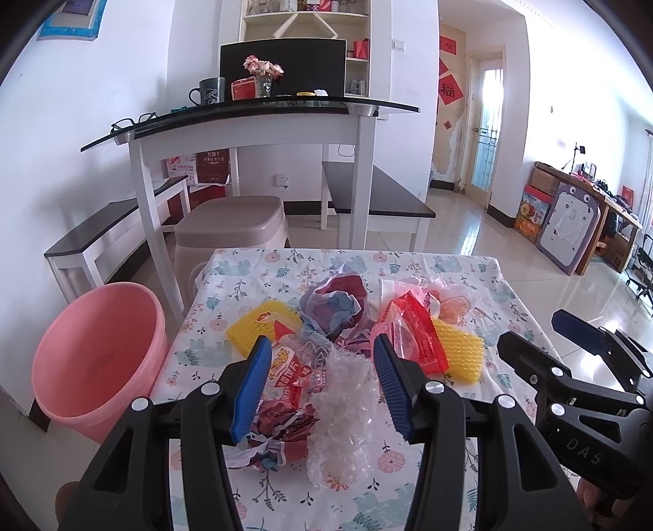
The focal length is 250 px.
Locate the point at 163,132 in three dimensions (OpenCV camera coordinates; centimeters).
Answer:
(-39.9, -35.8, 45.1)

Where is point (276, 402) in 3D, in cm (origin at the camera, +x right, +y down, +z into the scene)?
(-3.8, 9.8, 17.8)

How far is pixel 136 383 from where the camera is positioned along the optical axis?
0.544 feet

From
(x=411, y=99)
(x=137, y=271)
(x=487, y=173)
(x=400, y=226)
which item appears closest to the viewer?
(x=400, y=226)

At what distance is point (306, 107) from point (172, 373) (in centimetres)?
54.8

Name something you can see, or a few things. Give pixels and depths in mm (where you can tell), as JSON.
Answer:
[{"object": "red-and-white snack wrapper", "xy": [286, 376], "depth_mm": 181}, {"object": "beige plastic stool", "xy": [233, 229], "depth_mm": 541}, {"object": "pink bucket", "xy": [102, 355]}]

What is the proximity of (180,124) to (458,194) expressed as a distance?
3265 mm

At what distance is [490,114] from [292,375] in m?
3.46

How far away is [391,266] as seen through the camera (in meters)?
0.39

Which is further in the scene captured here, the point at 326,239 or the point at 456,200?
the point at 456,200

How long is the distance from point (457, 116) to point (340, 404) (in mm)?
3494

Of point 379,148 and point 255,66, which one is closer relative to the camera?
point 255,66

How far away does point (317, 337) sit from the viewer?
18.9cm

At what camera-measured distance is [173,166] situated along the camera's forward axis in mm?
1379

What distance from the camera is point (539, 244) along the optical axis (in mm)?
1654

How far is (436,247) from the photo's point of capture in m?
1.58

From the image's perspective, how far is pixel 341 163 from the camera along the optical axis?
1.38 meters

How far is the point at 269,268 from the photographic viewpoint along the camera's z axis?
14.96 inches
